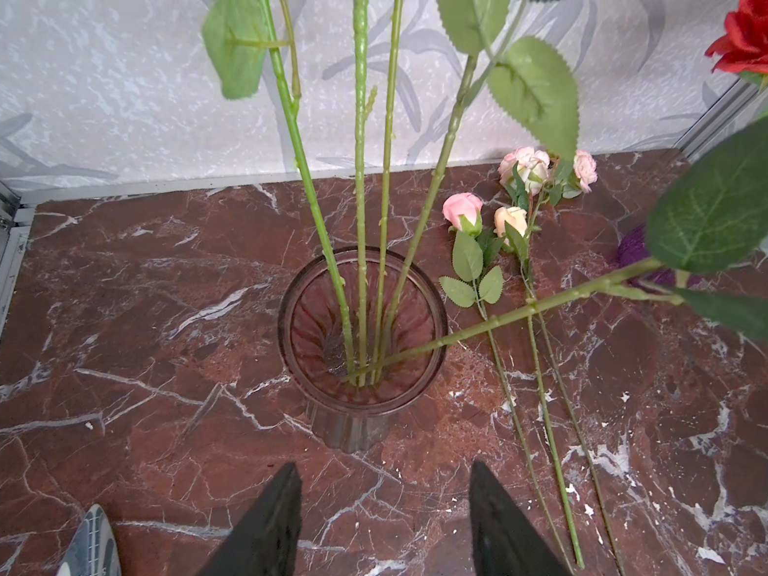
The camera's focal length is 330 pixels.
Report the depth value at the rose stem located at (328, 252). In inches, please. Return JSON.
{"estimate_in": 7.7}
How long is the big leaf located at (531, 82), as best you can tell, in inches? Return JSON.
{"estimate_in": 1.7}
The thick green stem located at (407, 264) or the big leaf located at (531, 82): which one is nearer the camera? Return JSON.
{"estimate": "big leaf"}
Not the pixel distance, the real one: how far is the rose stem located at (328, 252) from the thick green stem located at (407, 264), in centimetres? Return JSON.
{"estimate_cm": 4.8}
